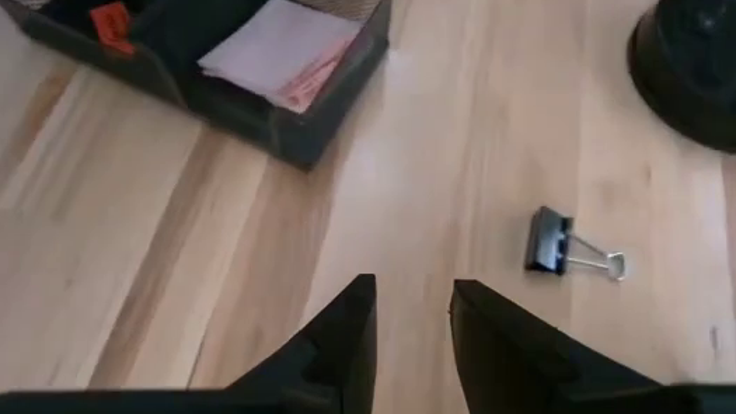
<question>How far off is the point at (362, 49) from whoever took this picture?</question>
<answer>about 25.0 centimetres</answer>
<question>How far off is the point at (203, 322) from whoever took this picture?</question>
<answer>about 22.3 centimetres</answer>
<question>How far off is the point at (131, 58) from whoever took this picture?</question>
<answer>about 25.5 centimetres</answer>
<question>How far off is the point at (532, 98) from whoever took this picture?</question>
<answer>about 28.7 centimetres</answer>
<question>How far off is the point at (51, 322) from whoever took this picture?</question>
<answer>about 22.0 centimetres</answer>
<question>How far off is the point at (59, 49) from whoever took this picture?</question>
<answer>about 28.2 centimetres</answer>
